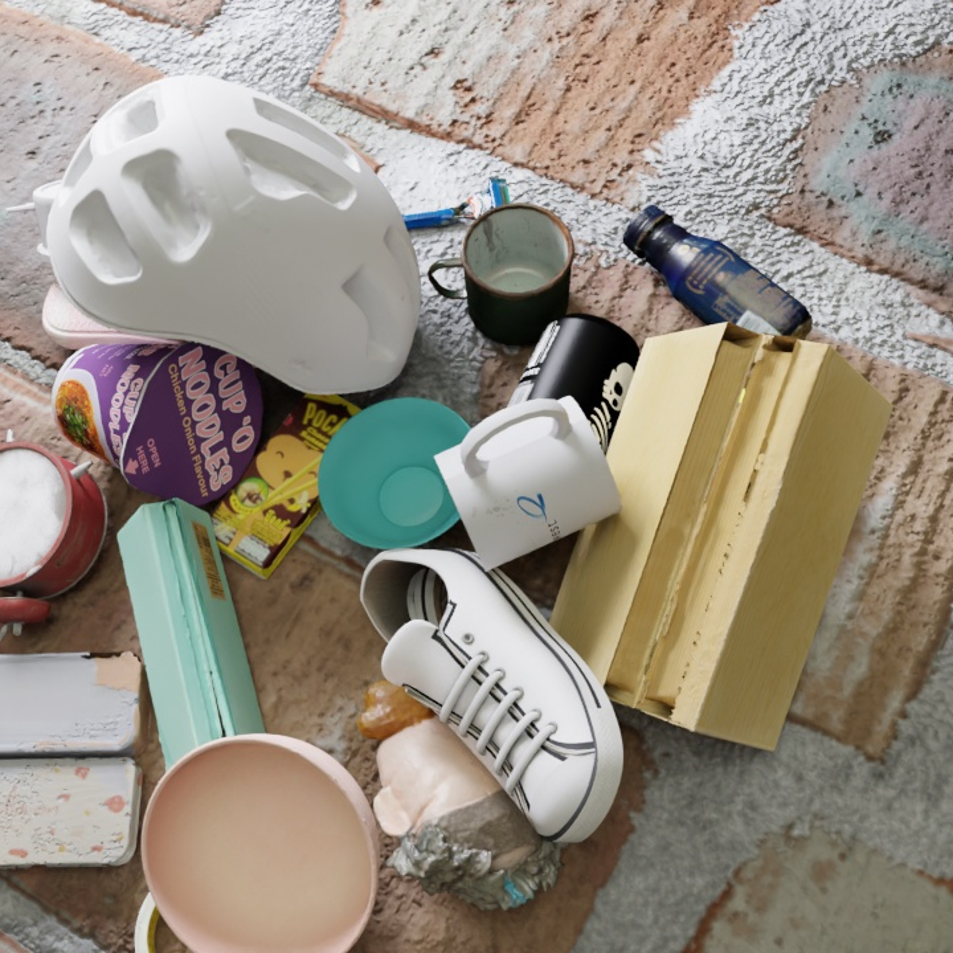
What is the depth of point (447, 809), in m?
0.756
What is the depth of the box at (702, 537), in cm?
79.1
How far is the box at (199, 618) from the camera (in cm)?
84.7
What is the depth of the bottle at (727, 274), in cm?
94.3
